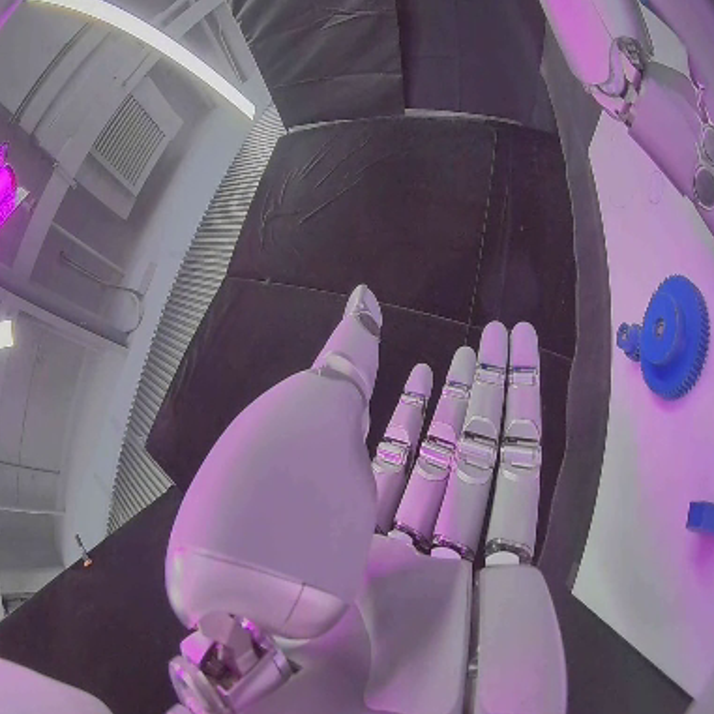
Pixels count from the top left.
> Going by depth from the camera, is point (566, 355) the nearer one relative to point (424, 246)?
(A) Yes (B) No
A
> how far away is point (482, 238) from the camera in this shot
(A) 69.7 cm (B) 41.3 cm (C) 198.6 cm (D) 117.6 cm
A
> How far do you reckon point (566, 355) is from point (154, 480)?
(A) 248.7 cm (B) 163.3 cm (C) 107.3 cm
B
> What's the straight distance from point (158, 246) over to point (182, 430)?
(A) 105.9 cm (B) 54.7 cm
A
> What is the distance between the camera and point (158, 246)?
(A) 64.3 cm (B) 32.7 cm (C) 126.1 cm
C
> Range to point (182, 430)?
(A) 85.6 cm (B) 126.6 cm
A
